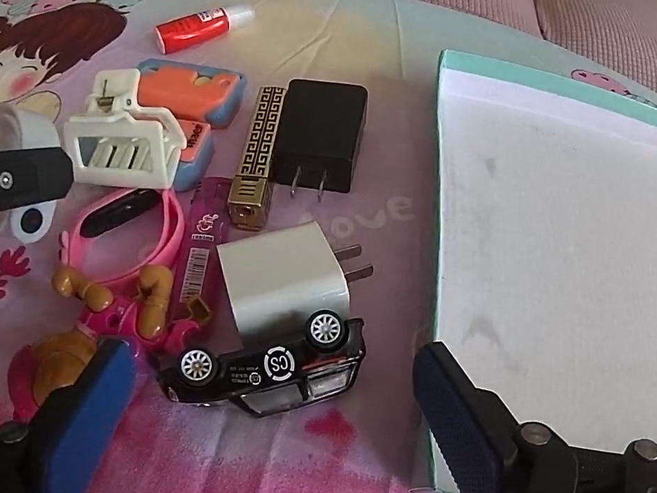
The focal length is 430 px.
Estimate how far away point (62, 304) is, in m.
0.177
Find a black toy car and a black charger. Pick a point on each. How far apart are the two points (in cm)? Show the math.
Black toy car: at (310, 364), depth ≈ 13.4 cm
Black charger: at (322, 120), depth ≈ 20.2 cm
Offset in the image plane ≈ 9.6 cm
Depth offset = 20.2 − 13.4 = 6.8 cm
Distance = √(offset in the image plane² + depth offset²) = √(9.6² + 6.8²) = 11.8 cm
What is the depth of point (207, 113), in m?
0.227
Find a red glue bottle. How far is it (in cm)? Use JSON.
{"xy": [178, 35], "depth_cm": 27.6}
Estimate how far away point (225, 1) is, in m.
0.325
